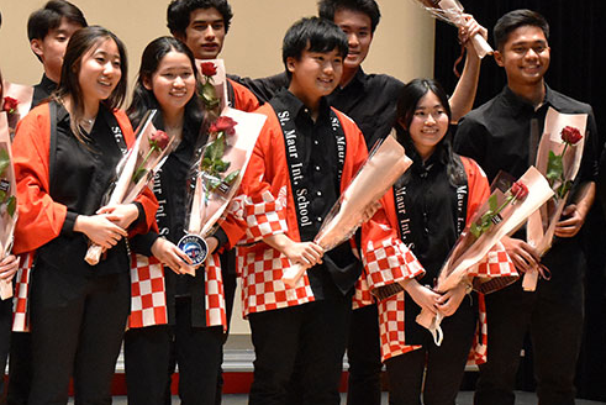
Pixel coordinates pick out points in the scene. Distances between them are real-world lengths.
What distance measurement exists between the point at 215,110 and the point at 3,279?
0.83 m

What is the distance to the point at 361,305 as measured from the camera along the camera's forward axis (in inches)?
181

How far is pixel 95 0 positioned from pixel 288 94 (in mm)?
2761

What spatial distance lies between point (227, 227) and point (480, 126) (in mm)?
947

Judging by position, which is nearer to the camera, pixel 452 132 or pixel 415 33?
pixel 452 132

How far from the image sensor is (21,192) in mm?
3878

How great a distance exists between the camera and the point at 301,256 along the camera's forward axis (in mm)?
4226

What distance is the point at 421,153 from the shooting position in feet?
14.6

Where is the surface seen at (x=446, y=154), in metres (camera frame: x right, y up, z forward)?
(0.43, 0.14, 4.48)

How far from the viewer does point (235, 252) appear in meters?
4.51

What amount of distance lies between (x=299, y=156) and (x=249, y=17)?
310cm

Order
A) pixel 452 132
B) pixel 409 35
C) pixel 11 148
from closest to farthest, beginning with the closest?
pixel 11 148 → pixel 452 132 → pixel 409 35

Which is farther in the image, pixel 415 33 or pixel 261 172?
pixel 415 33

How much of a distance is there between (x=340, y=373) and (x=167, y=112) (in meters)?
0.94

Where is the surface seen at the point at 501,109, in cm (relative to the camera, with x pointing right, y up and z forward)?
(62, 29, 470)

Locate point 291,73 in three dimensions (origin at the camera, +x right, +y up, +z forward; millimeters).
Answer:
(-34, 391, 4474)

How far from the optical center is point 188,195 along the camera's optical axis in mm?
4167

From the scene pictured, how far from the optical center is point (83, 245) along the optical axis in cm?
394

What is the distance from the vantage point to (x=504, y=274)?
14.3ft

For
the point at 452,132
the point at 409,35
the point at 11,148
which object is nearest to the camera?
the point at 11,148

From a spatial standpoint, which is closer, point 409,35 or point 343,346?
point 343,346

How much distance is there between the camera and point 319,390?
441 centimetres

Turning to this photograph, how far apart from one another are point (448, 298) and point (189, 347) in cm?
77
